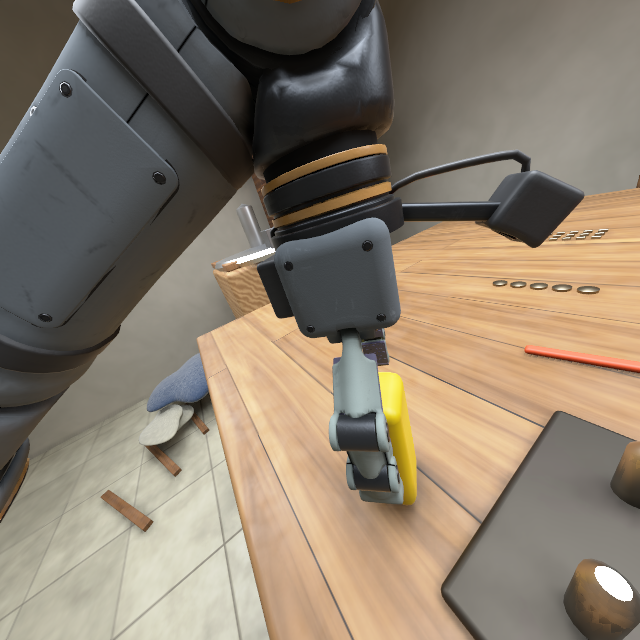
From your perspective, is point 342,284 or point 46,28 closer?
point 342,284

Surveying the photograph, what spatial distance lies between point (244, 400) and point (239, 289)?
3.740 feet

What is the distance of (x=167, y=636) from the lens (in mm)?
778

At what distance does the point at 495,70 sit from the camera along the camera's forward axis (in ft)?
5.899

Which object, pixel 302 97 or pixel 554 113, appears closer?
pixel 302 97

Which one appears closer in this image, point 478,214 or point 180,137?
point 180,137

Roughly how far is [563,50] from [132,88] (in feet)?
9.277

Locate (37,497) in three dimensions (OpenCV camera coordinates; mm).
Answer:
(-1893, 1189, 1508)

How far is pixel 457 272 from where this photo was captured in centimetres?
66.9

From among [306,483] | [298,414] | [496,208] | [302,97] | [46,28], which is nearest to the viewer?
[302,97]

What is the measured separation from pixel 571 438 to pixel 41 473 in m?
2.980

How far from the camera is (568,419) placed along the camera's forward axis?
23.4 cm

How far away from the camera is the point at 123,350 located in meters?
2.063

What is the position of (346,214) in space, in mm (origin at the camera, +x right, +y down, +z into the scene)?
(11, -43, 92)

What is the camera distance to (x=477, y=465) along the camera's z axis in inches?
9.12

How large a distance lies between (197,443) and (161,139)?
186.8 centimetres

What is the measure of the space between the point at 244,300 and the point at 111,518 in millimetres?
1388

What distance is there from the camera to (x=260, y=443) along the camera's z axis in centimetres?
33.3

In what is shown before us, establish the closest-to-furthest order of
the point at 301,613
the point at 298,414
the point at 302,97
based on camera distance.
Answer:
the point at 302,97, the point at 301,613, the point at 298,414

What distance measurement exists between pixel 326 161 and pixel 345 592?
0.972ft

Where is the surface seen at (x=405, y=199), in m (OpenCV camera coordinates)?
(1.106, -1.558, 2.911)

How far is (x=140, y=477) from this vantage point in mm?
1409

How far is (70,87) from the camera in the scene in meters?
0.071
